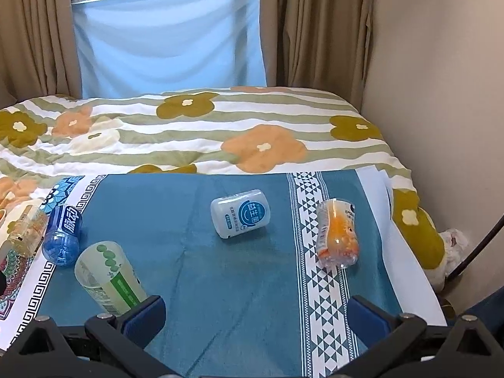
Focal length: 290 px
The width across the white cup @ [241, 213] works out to 2.2in.
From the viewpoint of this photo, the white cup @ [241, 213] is 16.1in away.
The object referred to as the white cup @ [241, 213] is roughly 3.3in long.
